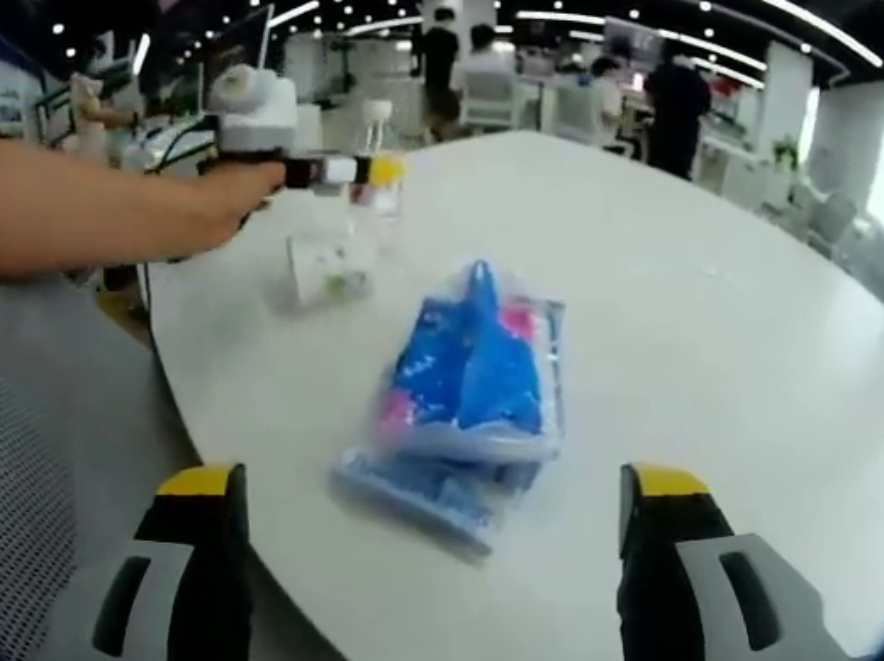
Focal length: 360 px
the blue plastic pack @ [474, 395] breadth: 111 millimetres
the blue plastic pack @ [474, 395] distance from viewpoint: 191 millimetres
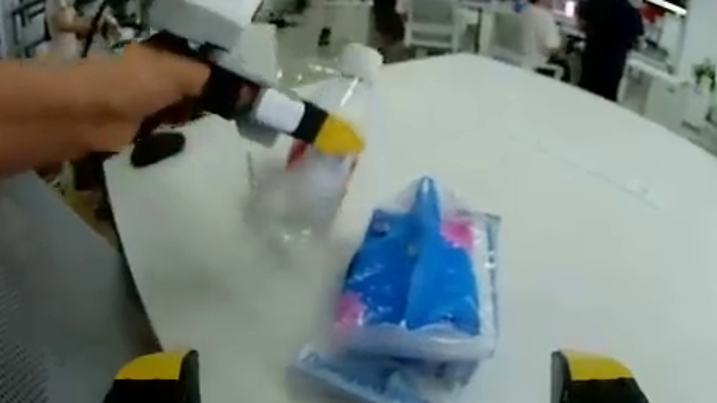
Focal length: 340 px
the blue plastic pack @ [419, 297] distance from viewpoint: 199 millimetres
